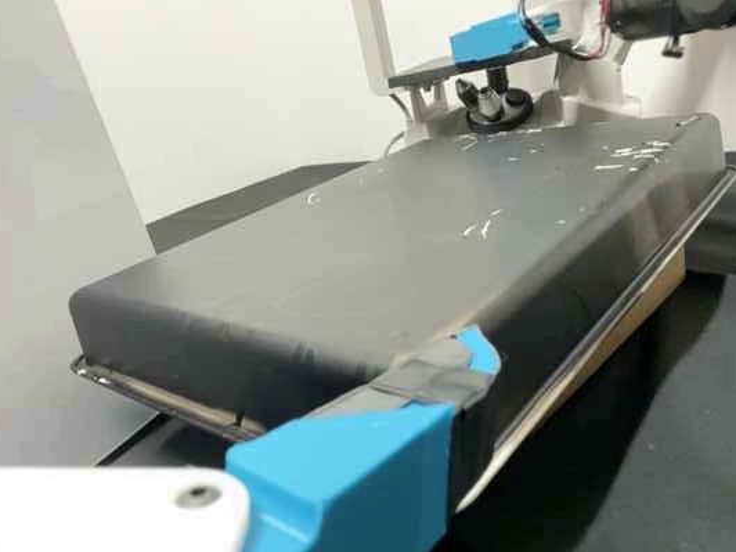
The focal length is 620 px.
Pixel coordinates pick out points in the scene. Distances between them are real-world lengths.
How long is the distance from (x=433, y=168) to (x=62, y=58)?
247mm

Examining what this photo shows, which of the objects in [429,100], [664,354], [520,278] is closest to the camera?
[520,278]

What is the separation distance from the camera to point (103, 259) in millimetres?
402

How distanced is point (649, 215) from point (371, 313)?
17.5cm

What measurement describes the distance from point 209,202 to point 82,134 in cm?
76.1

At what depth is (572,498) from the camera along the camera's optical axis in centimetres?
27.8

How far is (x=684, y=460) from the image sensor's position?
0.927ft

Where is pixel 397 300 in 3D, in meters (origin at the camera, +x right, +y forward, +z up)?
(0.012, 0.247, -0.010)

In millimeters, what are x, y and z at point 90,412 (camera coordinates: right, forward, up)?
(-174, 398, -86)

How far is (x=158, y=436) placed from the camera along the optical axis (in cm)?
41.9

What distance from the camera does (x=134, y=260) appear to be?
42.0 centimetres

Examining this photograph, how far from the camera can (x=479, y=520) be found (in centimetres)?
28.1

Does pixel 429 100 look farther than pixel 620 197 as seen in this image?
Yes

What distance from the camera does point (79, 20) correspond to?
989 mm

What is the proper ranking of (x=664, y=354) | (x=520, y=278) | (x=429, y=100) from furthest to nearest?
(x=429, y=100) > (x=664, y=354) > (x=520, y=278)

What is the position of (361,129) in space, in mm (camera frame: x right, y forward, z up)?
(-11, 1142, 271)

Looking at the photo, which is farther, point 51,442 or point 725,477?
point 51,442

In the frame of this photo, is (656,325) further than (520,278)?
Yes

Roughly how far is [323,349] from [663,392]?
0.206 metres

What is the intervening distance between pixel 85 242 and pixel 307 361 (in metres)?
0.229

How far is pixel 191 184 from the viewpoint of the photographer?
3.781 feet

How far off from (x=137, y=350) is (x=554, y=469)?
216mm

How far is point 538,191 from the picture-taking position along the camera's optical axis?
34.0cm
